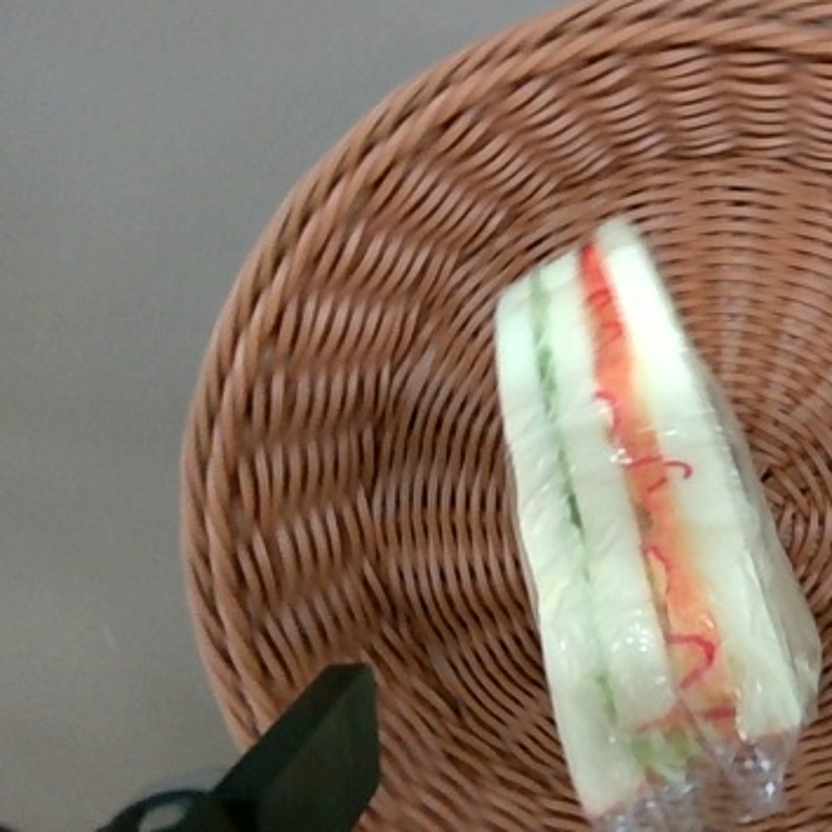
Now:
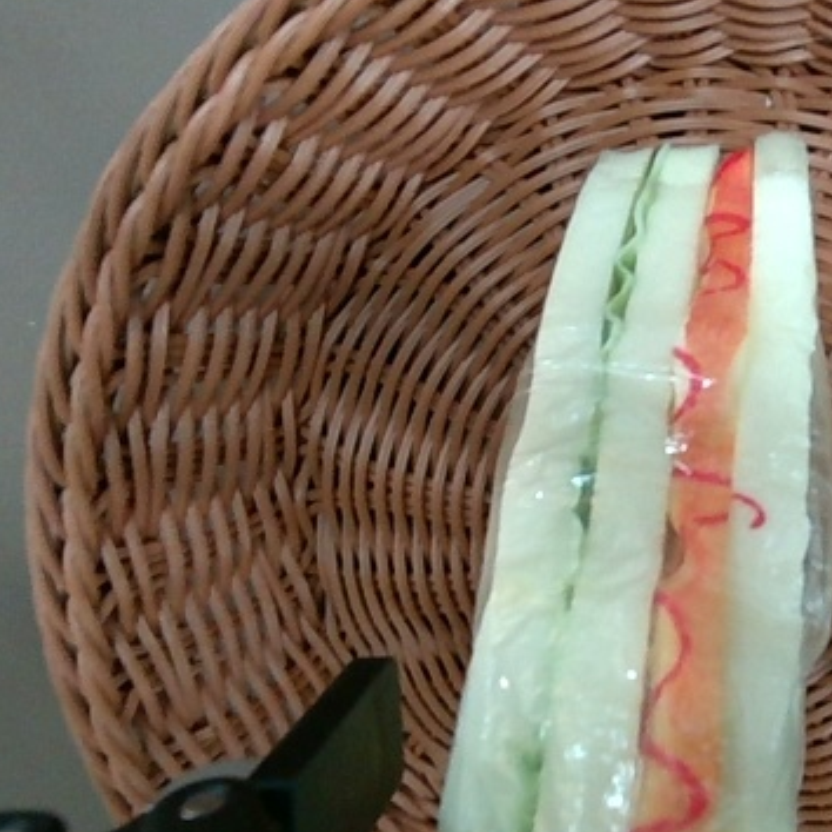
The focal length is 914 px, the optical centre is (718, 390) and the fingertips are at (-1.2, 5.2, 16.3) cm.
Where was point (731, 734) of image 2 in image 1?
[716, 604]
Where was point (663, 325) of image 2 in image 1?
[581, 381]
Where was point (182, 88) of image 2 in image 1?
[241, 293]
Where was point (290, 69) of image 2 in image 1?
[314, 255]
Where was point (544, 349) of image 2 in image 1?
[511, 433]
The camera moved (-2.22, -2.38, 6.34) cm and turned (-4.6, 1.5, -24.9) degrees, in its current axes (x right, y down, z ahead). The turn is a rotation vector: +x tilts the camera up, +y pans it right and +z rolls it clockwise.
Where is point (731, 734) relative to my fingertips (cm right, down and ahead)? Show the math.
Match in image 1: (716, 604)
Lens distortion: small
With the camera's turn undone = (716, 604) rotated by (4.6, -1.5, 24.9) degrees = (620, 505)
Shift in y = 505 − 734 = -229 px
Pixels from centre = 505 − 390 = 115 px
Depth = (focal length × move down − pixels from centre × move ahead) ÷ shift = (914 × (-2.38) − 115 × 6.34) ÷ (-229) = (-2175.32 − 729.1) ÷ (-229) = -2904.42 ÷ (-229) = 12.7 cm
Right of the camera = (x − centre x) × depth ÷ focal length = (731 − 718) × 12.7 ÷ 914 = 0.2 cm
Down from the camera = (y − centre y) × depth ÷ focal length = (734 − 390) × 12.7 ÷ 914 = 4.8 cm
From the fingertips = (right, down, depth) − fingertips = (0.2, 4.8, 12.7) − (-1.2, 5.2, 16.3) = (1.4, -0.4, -3.6) cm
Would the fingertips close on that exact spot? maybe
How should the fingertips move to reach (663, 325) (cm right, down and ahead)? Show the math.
Match in image 1: (581, 381)
Lens distortion: small
With the camera's turn undone = (581, 381) rotated by (4.6, -1.5, 24.9) degrees = (589, 247)
Shift in y = 247 − 325 = -78 px
Pixels from centre = 247 − 390 = -143 px
Depth = (focal length × move down − pixels from centre × move ahead) ÷ shift = (914 × (-2.38) − (-143) × 6.34) ÷ (-78) = (-2175.32 − (-906.62)) ÷ (-78) = -1268.7 ÷ (-78) = 16.3 cm
Right of the camera = (x − centre x) × depth ÷ focal length = (663 − 718) × 16.3 ÷ 914 = -1.0 cm
Down from the camera = (y − centre y) × depth ÷ focal length = (325 − 390) × 16.3 ÷ 914 = -1.2 cm
From the fingertips = (right, down, depth) − fingertips = (-1.0, -1.2, 16.3) − (-1.2, 5.2, 16.3) = (0.2, -6.4, 0.0) cm
Would the fingertips close on that exact spot? no
